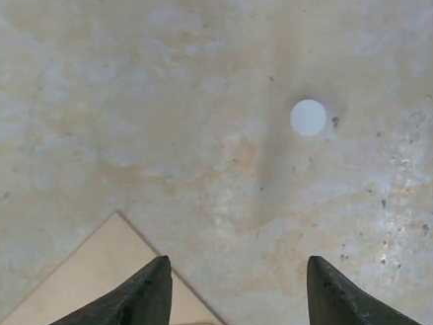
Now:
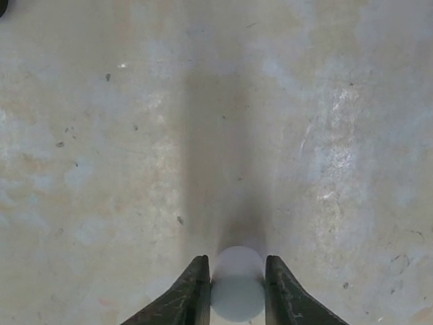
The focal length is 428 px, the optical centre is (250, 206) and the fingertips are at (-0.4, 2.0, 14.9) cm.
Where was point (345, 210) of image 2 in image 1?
[377, 76]
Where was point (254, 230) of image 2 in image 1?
[317, 88]
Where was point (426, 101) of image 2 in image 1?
[431, 3]
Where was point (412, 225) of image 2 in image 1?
[424, 89]
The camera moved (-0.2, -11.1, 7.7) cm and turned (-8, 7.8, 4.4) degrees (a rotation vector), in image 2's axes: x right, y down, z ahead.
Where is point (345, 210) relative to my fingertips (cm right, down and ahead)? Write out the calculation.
Same point in image 1: (377, 76)
Lens distortion: small
Corrected for the turn = (377, 76) rotated by (8, -7.8, -4.4) degrees = (308, 5)
Shift in y = 5 - 210 = -205 px
Pixels from centre = 5 - 206 = -201 px
Depth = (focal length × move down - pixels from centre × move ahead) / shift = (428 × (-11.1) - (-201) × 7.7) / (-205) = (-4750.8 - (-1547.7)) / (-205) = -3203.1 / (-205) = 15.6 cm
Right of the camera = (x - centre x) × depth / focal length = (345 - 250) × 15.6 / 428 = 3.5 cm
Down from the camera = (y - centre y) × depth / focal length = (210 - 206) × 15.6 / 428 = 0.1 cm
From the fingertips = (right, down, depth) - fingertips = (3.5, 0.1, 15.6) - (-0.4, 2.0, 14.9) = (3.9, -1.9, 0.7) cm
Between the fingers? no
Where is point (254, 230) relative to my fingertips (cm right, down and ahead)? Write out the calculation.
Same point in image 1: (317, 88)
Lens distortion: small
Corrected for the turn = (317, 88) rotated by (8, -7.8, -4.4) degrees = (248, 20)
Shift in y = 20 - 230 = -210 px
Pixels from centre = 20 - 206 = -186 px
Depth = (focal length × move down - pixels from centre × move ahead) / shift = (428 × (-11.1) - (-186) × 7.7) / (-210) = (-4750.8 - (-1432.2)) / (-210) = -3318.6 / (-210) = 15.8 cm
Right of the camera = (x - centre x) × depth / focal length = (254 - 250) × 15.8 / 428 = 0.1 cm
Down from the camera = (y - centre y) × depth / focal length = (230 - 206) × 15.8 / 428 = 0.9 cm
From the fingertips = (right, down, depth) - fingertips = (0.1, 0.9, 15.8) - (-0.4, 2.0, 14.9) = (0.5, -1.1, 0.9) cm
Between the fingers? maybe
